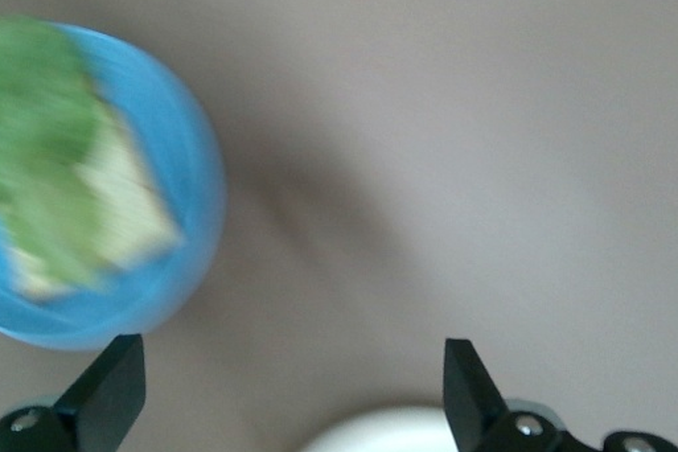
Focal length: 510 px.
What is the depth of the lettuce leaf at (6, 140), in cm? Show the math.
True size ~ 13.1 cm
Endpoints: (6, 17), (6, 231)
Apparent size = 231 - 17 = 214 px
Distance from the camera = focal length * true size / apparent size = 510 * 13.1 / 214 = 31.2 cm
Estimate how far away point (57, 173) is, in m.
0.309
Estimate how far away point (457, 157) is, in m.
0.322
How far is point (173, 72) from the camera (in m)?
0.333
